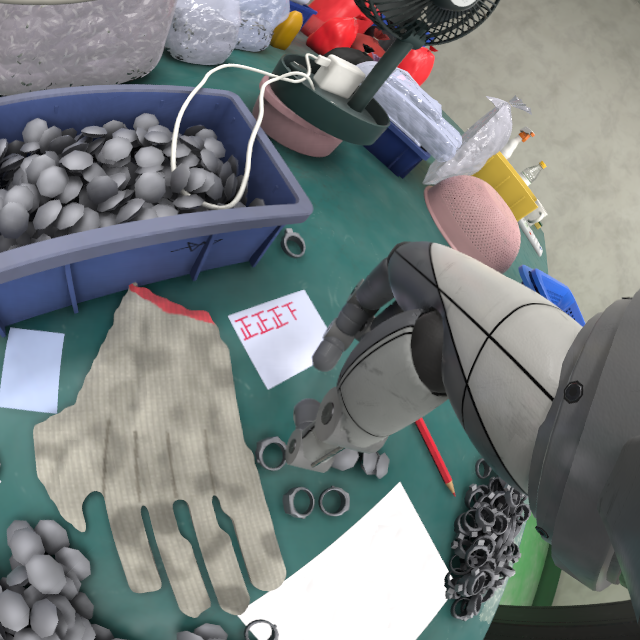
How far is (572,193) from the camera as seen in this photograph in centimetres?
181.5

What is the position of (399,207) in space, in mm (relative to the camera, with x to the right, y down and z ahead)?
(112, -158, 427)

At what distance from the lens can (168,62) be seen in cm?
31.1

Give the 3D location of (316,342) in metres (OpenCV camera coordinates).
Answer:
(-0.003, 0.017, 0.243)

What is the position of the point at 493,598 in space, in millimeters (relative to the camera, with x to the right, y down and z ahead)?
(184, 295, 216)

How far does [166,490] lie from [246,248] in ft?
0.528

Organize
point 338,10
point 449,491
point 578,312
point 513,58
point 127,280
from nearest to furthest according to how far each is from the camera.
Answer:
point 127,280, point 449,491, point 578,312, point 338,10, point 513,58

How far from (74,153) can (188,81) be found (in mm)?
281

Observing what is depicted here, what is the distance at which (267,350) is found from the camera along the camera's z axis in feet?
0.711

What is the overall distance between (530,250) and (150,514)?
110.6 centimetres

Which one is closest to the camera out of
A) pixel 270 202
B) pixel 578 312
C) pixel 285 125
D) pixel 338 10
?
pixel 270 202

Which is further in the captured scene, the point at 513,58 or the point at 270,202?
the point at 513,58

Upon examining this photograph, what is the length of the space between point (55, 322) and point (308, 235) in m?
0.221

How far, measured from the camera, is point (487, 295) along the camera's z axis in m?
0.072

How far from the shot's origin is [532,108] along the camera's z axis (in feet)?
5.534

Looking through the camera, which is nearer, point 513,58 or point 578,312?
point 578,312

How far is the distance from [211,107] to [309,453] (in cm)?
26.4

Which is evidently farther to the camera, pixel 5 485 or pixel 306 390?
pixel 306 390

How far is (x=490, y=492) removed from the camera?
25.1 centimetres

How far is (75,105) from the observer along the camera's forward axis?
0.465 feet

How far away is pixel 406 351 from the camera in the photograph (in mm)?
85

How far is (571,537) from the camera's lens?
32 mm

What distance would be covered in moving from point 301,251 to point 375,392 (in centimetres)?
20.4
